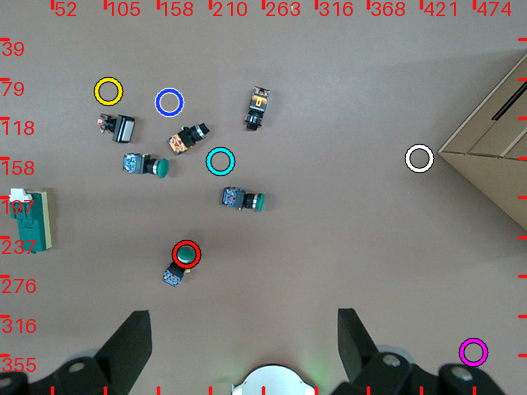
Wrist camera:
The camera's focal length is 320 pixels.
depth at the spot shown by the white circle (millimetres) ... 618
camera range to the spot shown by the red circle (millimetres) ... 638
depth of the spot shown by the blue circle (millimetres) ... 605
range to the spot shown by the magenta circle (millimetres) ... 699
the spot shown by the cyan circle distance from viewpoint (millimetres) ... 626
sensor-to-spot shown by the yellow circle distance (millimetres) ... 603
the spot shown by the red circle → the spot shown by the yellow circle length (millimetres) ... 347
